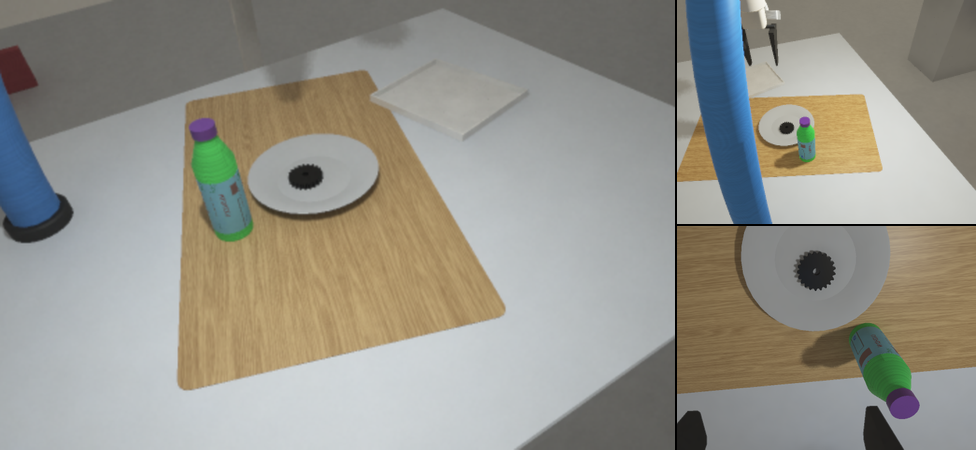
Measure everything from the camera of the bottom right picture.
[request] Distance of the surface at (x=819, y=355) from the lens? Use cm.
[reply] 42.1 centimetres
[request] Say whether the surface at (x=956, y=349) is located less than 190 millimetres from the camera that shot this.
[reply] no
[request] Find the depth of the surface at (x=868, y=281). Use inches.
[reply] 14.3 inches
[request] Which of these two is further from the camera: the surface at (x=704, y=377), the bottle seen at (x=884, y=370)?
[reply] the surface at (x=704, y=377)
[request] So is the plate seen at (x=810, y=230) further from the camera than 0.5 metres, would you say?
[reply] no
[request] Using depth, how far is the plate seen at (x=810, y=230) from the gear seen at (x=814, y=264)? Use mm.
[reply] 42 millimetres
